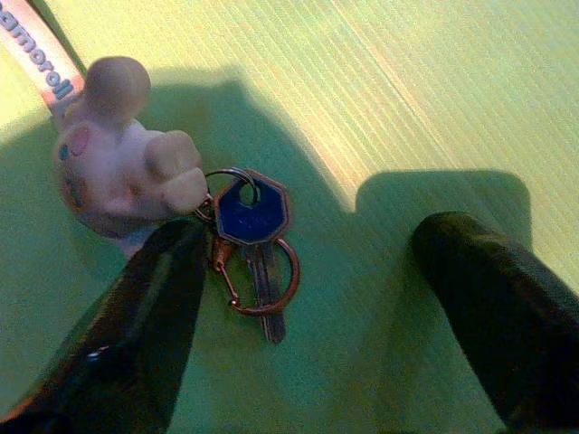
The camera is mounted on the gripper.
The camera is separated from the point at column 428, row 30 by 10.1 centimeters.
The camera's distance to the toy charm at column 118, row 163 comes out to 8.8 centimeters.
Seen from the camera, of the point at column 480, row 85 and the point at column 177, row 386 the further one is the point at column 480, row 85.
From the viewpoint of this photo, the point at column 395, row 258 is 10.2 centimeters away.
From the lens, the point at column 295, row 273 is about 10.2 centimeters away.
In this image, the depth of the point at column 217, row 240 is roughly 9.9 centimeters.
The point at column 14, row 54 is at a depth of 10.5 centimeters.
